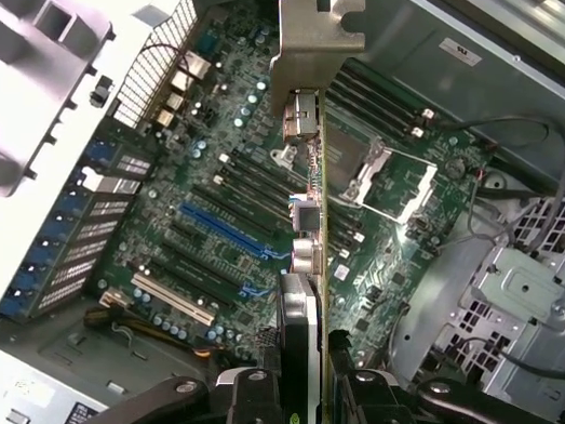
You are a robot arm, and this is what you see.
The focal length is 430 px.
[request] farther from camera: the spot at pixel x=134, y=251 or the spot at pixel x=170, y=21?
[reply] The spot at pixel x=134, y=251.
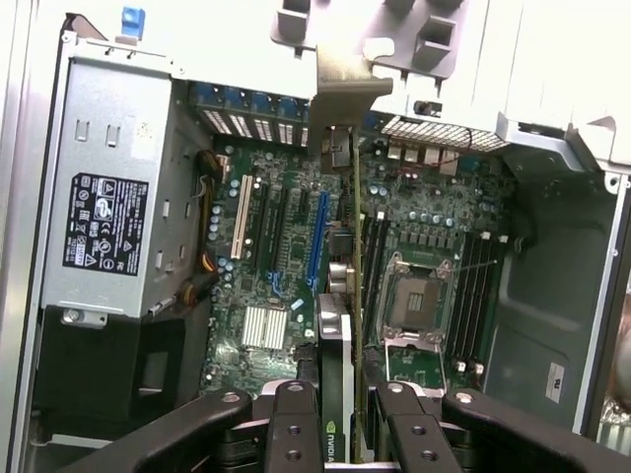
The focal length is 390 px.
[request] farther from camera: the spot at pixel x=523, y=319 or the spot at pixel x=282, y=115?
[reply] The spot at pixel x=523, y=319.
